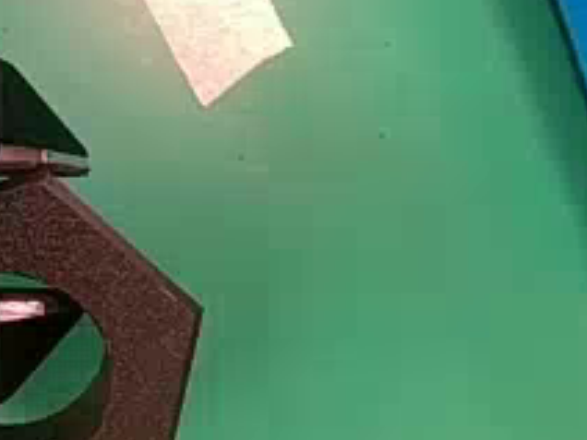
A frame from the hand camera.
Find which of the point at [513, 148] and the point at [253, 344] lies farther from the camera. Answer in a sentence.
The point at [513, 148] is the more distant one.
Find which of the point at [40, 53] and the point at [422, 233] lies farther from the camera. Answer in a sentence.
The point at [422, 233] is the more distant one.
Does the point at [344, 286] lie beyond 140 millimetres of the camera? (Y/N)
Y.
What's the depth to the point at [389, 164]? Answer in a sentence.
I'd estimate 281 millimetres.
